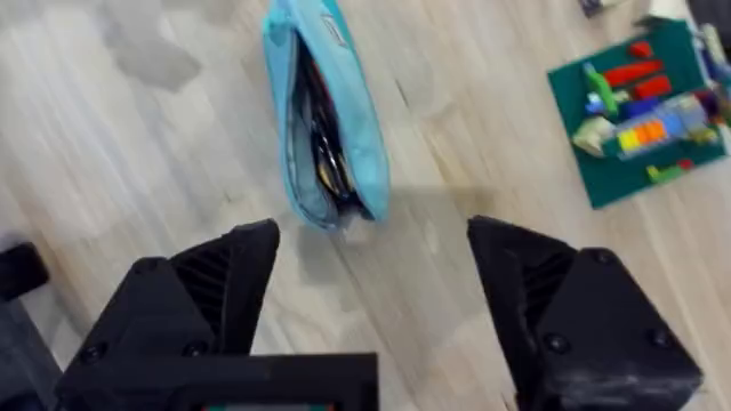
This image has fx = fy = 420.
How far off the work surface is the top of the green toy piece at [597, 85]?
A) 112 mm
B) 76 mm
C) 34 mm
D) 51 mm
C)
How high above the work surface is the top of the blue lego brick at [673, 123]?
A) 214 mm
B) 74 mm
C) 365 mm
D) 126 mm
B)
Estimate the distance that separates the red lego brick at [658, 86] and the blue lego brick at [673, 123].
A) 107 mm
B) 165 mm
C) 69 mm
C)
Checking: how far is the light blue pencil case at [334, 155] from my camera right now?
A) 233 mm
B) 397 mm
B)
